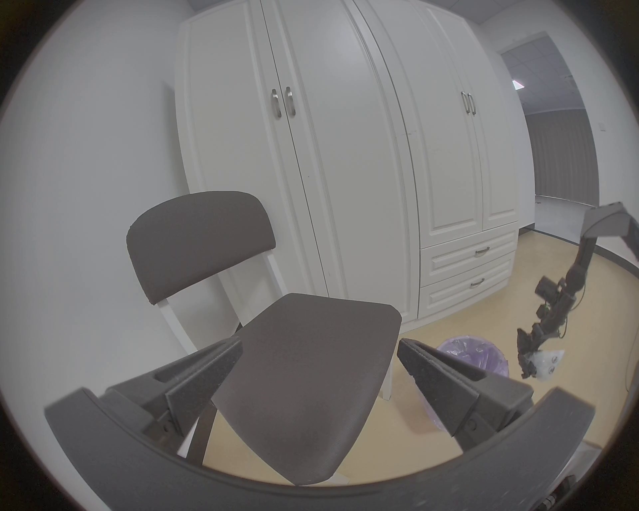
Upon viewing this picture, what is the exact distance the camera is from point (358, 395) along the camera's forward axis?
21.0cm

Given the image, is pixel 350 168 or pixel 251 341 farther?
pixel 350 168

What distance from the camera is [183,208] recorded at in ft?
1.08

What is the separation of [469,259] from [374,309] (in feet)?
2.19

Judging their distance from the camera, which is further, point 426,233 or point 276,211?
point 426,233

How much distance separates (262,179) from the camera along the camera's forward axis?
1.697 feet

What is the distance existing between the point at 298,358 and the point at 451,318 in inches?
35.35

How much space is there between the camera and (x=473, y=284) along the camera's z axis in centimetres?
72.1

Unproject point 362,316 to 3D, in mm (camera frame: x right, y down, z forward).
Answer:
(102, 139, 381)

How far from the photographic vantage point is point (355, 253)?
621 mm

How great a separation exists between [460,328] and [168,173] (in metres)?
1.63

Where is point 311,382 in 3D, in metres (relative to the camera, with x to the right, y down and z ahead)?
(-0.012, 0.209, 0.248)

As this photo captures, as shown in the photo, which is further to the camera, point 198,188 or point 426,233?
point 426,233

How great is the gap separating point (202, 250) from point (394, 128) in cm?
70.1

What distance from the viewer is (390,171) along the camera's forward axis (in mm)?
535

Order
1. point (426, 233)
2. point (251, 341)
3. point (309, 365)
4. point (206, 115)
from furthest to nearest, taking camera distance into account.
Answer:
point (426, 233) > point (206, 115) > point (251, 341) > point (309, 365)

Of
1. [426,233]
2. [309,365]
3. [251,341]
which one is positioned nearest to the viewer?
[309,365]

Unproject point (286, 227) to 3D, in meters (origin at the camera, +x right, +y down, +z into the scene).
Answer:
(-0.108, -0.100, 0.573)

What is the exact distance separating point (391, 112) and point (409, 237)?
0.47m

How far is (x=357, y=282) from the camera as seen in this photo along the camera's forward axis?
2.168 feet

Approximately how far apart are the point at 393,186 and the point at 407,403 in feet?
2.58

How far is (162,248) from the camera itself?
0.943 feet

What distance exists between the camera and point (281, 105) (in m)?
0.44
